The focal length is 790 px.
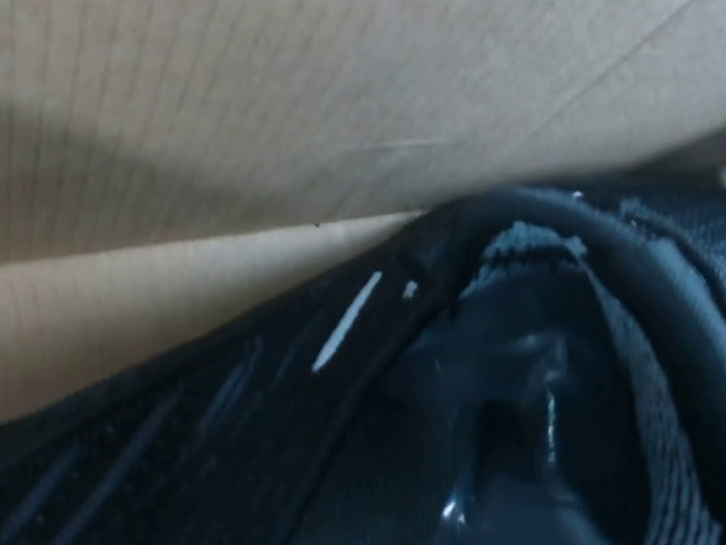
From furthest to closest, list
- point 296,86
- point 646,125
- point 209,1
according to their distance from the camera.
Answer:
1. point 646,125
2. point 296,86
3. point 209,1

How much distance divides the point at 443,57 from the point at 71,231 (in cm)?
8.8

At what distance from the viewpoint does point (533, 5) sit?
0.468 ft

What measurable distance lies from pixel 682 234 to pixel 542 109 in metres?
0.04

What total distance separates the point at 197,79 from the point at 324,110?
1.18 inches

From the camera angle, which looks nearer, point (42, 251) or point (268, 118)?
point (268, 118)

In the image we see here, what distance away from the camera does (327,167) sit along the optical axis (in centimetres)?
18.2

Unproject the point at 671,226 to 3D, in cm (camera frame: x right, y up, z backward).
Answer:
(7.4, 1.1, -19.3)

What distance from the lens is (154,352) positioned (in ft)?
0.64

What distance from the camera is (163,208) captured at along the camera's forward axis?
177mm

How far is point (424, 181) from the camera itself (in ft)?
0.69

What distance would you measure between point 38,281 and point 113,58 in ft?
0.28

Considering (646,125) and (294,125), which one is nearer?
(294,125)

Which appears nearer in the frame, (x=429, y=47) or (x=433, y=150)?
(x=429, y=47)

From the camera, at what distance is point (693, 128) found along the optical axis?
0.23m

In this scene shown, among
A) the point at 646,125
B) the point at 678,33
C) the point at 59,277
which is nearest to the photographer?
the point at 678,33

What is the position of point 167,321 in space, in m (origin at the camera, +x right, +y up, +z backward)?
(-0.049, -0.012, -0.199)

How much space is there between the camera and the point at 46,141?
138 millimetres

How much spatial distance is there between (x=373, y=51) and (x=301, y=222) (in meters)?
0.08

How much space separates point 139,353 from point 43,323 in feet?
0.07

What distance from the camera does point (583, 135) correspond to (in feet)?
0.69

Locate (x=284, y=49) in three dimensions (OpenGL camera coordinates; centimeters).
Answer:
(-1.3, 3.6, -13.2)

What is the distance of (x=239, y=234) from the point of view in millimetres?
209
